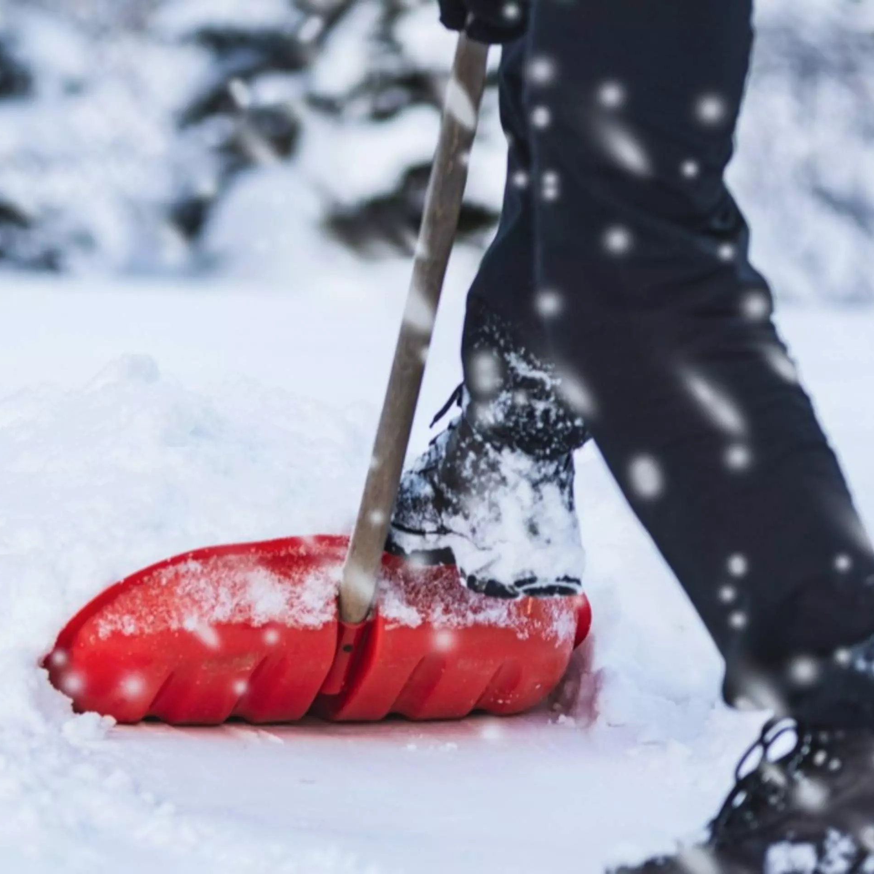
How far does the shovel handle at pixel (414, 328) lie from the point of view of this shot?
7.3 ft
What's the camera depth reading for the red snow shovel?
7.8 ft
distance from camera to the winter boot at pixel (843, 807)?
5.9 ft
